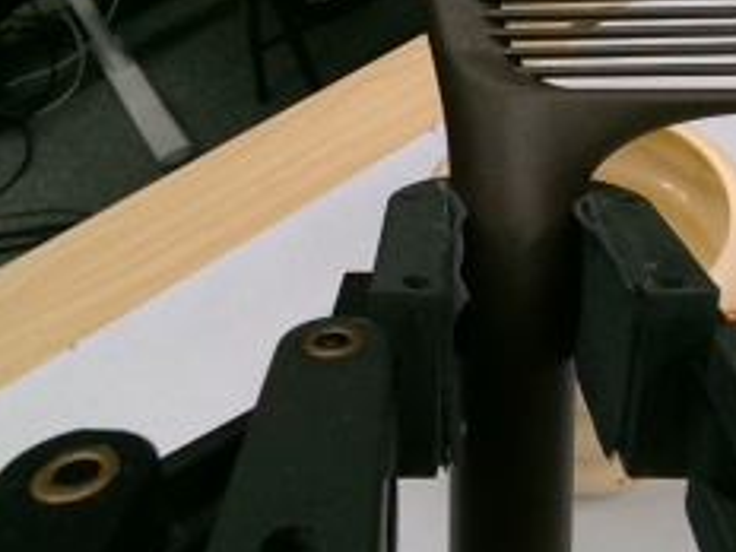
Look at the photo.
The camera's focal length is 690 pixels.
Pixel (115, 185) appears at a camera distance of 143.6 centimetres.
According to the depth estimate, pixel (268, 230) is 34.4 centimetres from the camera.
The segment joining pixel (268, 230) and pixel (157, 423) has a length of 10.3 centimetres.
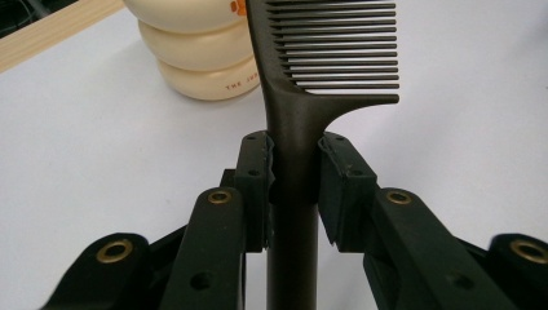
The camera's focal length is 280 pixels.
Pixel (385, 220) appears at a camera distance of 6.6 centimetres.
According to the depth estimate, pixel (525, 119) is 21.2 centimetres from the camera.
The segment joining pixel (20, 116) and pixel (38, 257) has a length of 13.5 centimetres.
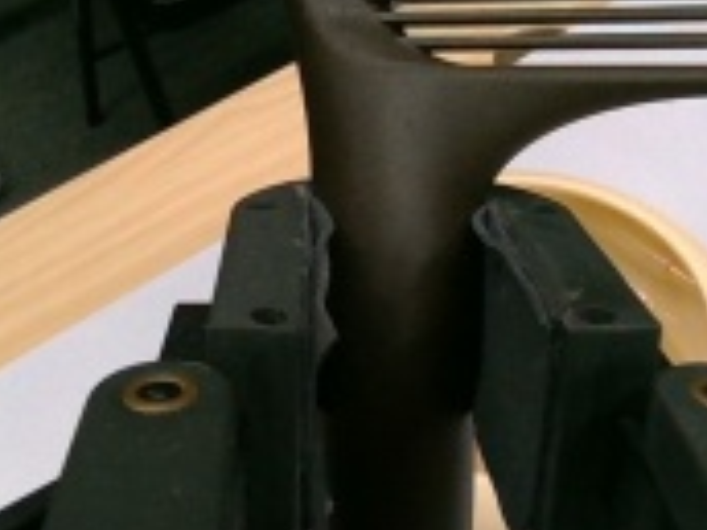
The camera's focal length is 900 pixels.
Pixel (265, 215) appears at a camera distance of 10.0 centimetres.
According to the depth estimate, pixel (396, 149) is 9.8 centimetres from the camera.
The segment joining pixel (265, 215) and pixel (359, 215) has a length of 1.1 centimetres.
